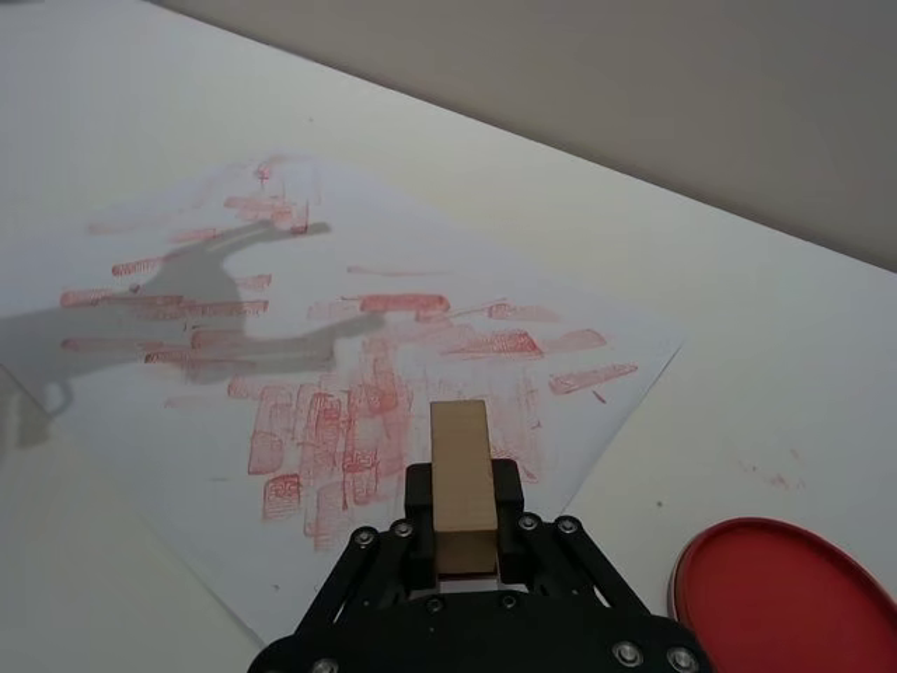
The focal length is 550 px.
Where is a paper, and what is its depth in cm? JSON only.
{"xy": [421, 260], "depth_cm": 28.2}
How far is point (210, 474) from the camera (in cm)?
18.7
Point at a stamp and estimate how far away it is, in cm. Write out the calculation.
Position in the image: (463, 468)
Opposite edges: (458, 401), (468, 573)
Apparent size = sqrt((468 - 458)^2 + (573 - 401)^2) = 172 px
True size ≈ 4.9 cm
Depth = focal length * true size / apparent size = 550 * 4.9 / 172 = 15.7 cm
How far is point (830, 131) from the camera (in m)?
0.300
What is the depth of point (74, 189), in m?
0.316
